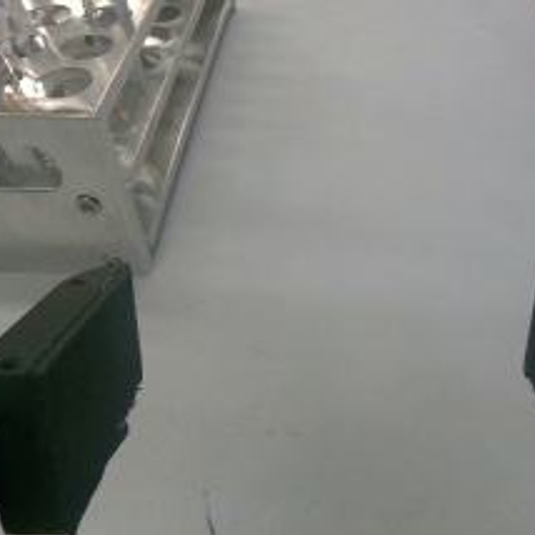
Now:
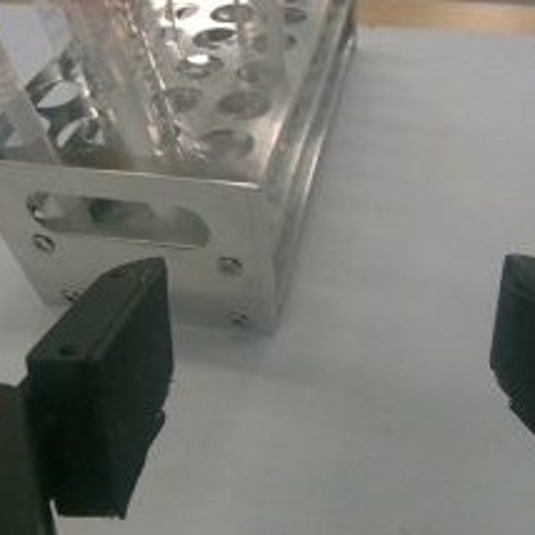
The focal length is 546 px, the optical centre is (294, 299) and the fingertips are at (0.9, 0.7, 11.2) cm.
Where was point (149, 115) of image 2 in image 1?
out of view
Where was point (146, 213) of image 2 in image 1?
out of view
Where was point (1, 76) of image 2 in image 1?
out of view
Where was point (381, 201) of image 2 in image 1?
[256, 147]
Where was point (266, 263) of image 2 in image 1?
[123, 198]
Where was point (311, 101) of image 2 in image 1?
[174, 52]
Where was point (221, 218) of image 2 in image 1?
[67, 153]
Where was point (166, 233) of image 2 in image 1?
[20, 177]
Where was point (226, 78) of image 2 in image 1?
[71, 24]
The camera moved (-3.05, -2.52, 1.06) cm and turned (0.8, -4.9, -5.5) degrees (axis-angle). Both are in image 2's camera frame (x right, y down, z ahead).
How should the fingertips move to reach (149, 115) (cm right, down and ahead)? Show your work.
In image 1: out of view, so can't triangulate
Estimated depth ≈ 17.1 cm
Right of the camera = (x - centre x) · depth / focal length = (149 - 294) · 17.1 / 546 = -4.5 cm
Down from the camera = (y - centre y) · depth / focal length = (115 - 299) · 17.1 / 546 = -5.8 cm
Offset = (right, down, depth) - fingertips = (-4.5, -5.8, 17.1) - (0.9, 0.7, 11.2) = (-5.4, -6.5, 5.9) cm
Between the fingers? no
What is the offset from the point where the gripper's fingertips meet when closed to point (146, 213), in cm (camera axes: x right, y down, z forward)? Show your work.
In image 1: out of view, so can't triangulate
Estimated depth ≈ 18.5 cm
Right of the camera = (x - centre x) · depth / focal length = (146 - 294) · 18.5 / 546 = -5.0 cm
Down from the camera = (y - centre y) · depth / focal length = (213 - 299) · 18.5 / 546 = -2.9 cm
Offset = (right, down, depth) - fingertips = (-5.0, -2.9, 18.5) - (0.9, 0.7, 11.2) = (-5.9, -3.6, 7.3) cm
Between the fingers? no
